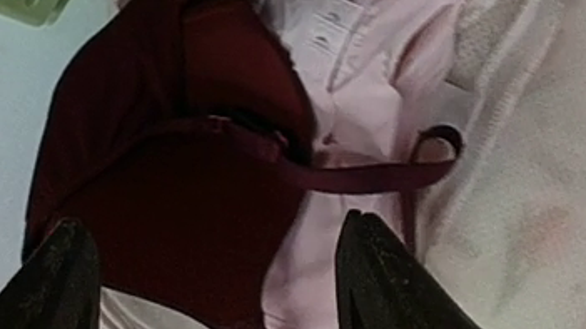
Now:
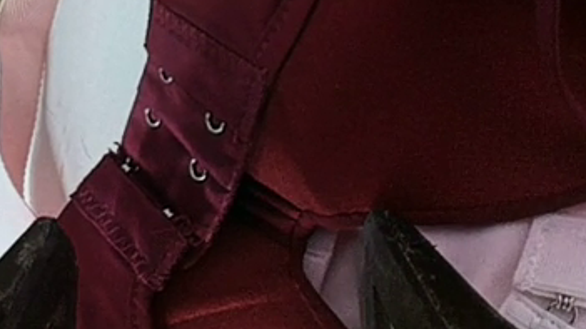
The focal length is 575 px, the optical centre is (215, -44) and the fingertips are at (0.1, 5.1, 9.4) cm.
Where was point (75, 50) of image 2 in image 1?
out of view
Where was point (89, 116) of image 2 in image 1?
out of view
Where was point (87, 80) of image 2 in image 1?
out of view
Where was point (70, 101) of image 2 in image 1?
out of view
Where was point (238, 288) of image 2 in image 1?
[220, 3]
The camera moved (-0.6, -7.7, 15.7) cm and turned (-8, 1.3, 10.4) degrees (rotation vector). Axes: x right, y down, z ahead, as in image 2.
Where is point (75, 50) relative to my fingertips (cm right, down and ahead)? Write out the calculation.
Same point in image 1: out of view, so can't triangulate
Estimated depth ≈ 16.3 cm
Right of the camera ≈ -4.1 cm
Down from the camera ≈ 2.8 cm
Offset = (right, down, depth) − fingertips = (-4.1, 2.8, 16.3) − (0.1, 5.1, 9.4) = (-4.2, -2.3, 6.9) cm
Is that point where the fingertips would close? no
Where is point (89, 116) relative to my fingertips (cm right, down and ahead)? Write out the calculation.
Same point in image 1: out of view, so can't triangulate
Estimated depth ≈ 15.8 cm
Right of the camera ≈ -3.6 cm
Down from the camera ≈ 4.6 cm
Offset = (right, down, depth) − fingertips = (-3.6, 4.6, 15.8) − (0.1, 5.1, 9.4) = (-3.7, -0.5, 6.4) cm
Is that point where the fingertips would close? no
